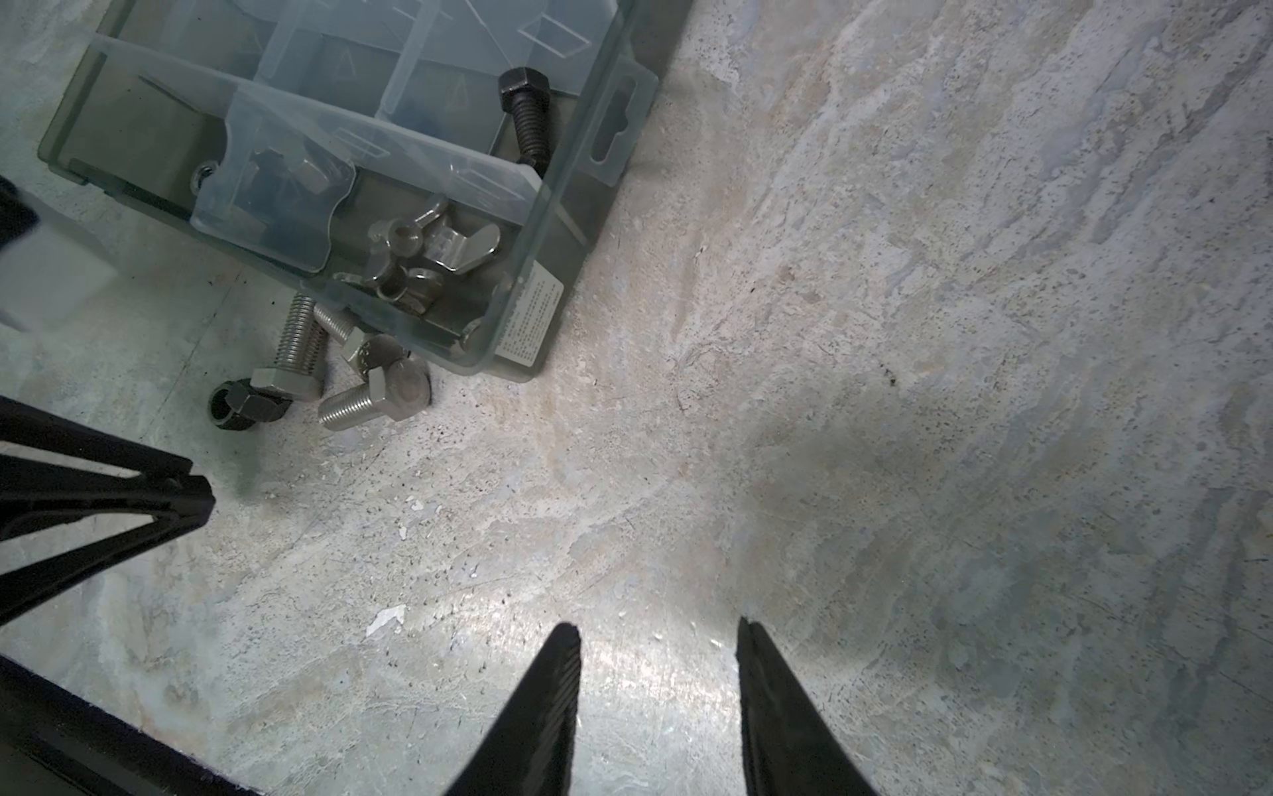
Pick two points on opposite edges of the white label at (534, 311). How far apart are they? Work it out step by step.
True span: about 3.4 cm
Opposite edges: (512, 361), (551, 274)
Apparent span = sqrt((551 - 512)^2 + (361 - 274)^2) = 95 px
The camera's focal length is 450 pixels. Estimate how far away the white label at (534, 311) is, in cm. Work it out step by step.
Depth = focal length * true span / apparent span = 450 * 3.4 / 95 = 16.1 cm
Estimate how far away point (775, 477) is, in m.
0.17
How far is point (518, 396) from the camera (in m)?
0.20
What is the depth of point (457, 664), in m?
0.19
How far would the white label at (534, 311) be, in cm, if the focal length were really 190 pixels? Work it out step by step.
Depth = focal length * true span / apparent span = 190 * 3.4 / 95 = 6.8 cm
